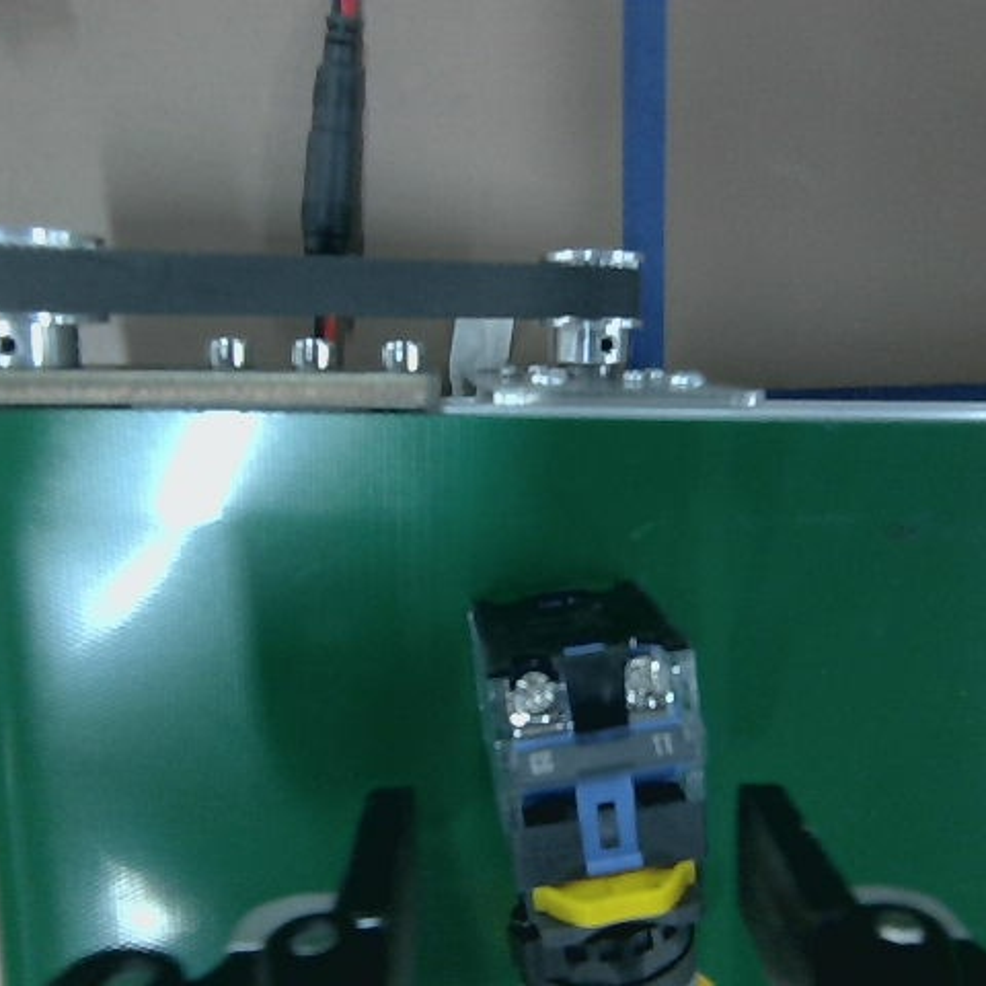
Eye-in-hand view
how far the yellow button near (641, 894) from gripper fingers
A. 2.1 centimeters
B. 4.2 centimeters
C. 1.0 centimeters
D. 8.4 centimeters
A.
